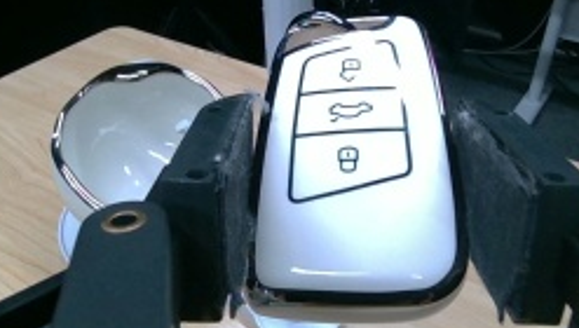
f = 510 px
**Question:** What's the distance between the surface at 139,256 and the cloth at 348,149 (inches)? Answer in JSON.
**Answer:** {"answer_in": null}

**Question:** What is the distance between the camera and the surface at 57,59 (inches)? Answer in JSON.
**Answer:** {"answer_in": 25.9}

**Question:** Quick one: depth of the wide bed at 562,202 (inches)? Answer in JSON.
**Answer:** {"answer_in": null}

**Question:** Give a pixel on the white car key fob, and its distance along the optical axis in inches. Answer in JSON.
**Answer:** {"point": [357, 172], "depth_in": 3.8}

